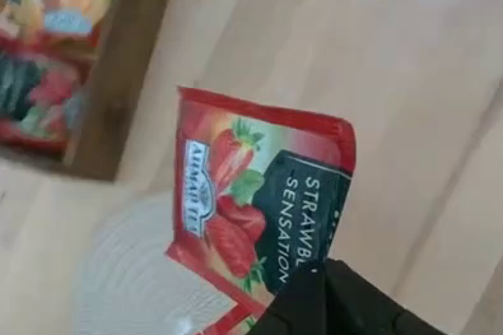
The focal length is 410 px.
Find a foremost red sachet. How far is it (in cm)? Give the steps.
Pixel: (265, 157)
Edge pixels: (234, 298), (272, 107)
Size in pixels = √((272 - 234)² + (298 - 107)²) = 195 px
True size ≈ 5.9 cm
Distance from the camera = focal length × true size / size in pixels = 410 × 5.9 / 195 = 12.4 cm
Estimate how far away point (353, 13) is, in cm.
27.6
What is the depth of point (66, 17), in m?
0.28
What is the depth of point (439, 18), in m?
0.26
